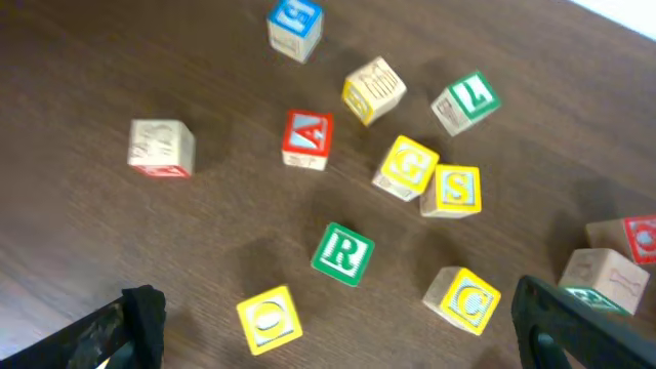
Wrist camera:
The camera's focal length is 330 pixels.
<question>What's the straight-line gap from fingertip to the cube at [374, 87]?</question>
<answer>~6.8 in.</answer>
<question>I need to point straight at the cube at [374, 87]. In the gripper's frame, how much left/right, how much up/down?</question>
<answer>1.3 in right; 1.2 in up.</answer>
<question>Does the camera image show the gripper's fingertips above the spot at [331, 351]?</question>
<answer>Yes.</answer>
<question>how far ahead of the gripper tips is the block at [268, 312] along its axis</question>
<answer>~2.7 in.</answer>
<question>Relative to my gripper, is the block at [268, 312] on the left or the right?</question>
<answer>Left.</answer>
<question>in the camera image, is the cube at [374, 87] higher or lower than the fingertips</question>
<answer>Higher.</answer>
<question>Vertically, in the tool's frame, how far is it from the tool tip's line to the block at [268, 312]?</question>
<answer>3.1 in down.</answer>
